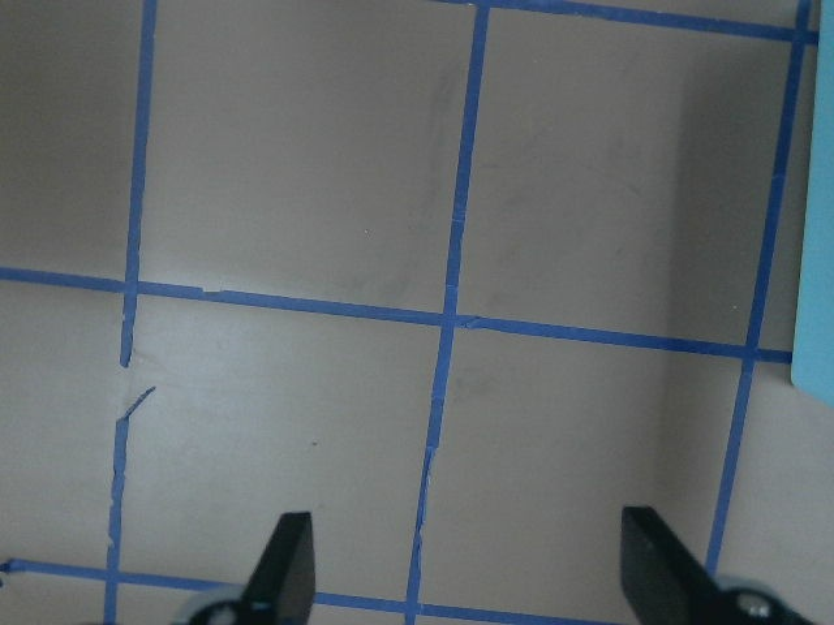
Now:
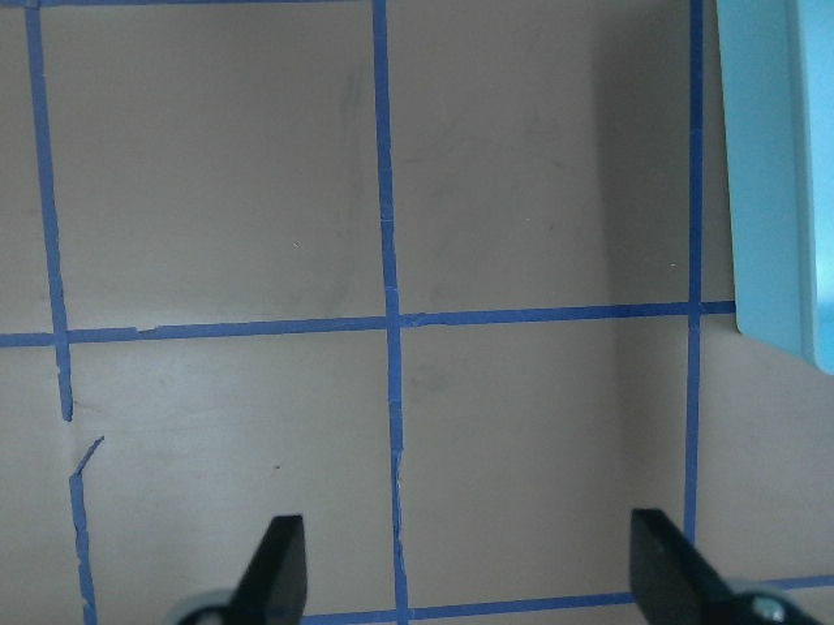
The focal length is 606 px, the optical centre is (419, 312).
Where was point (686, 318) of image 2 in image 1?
[739, 361]
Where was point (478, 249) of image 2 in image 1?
[543, 262]
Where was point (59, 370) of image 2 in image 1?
[124, 317]
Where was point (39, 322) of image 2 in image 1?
[113, 269]
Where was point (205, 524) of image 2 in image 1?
[237, 487]
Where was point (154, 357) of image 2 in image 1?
[215, 319]
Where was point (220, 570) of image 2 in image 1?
[244, 534]
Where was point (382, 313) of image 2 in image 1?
[439, 310]
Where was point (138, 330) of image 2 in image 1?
[204, 290]
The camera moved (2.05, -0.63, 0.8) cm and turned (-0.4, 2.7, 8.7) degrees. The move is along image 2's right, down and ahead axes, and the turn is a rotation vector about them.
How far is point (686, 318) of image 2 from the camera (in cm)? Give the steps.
Match in image 1: (739, 361)
Lens distortion: small
Corrected for the turn = (739, 361) rotated by (0.4, -2.7, -8.7) degrees = (707, 310)
Parallax in x = 707 - 686 = 21 px
Pixels from centre = 707 - 419 = 288 px
Depth = (focal length * move right - pixels from centre * move ahead) / parallax = (606 * 2.05 - 288 * 0.8) / 21 = (1242.3 - 230.4) / 21 = 1011.9 / 21 = 48.2 cm
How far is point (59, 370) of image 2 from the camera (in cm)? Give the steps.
Match in image 1: (124, 317)
Lens distortion: small
Corrected for the turn = (124, 317) rotated by (0.4, -2.7, -8.7) degrees = (92, 361)
Parallax in x = 92 - 59 = 33 px
Pixels from centre = 92 - 419 = -327 px
Depth = (focal length * move right - pixels from centre * move ahead) / parallax = (606 * 2.05 - (-327) * 0.8) / 33 = (1242.3 - (-261.6)) / 33 = 1503.9 / 33 = 45.6 cm
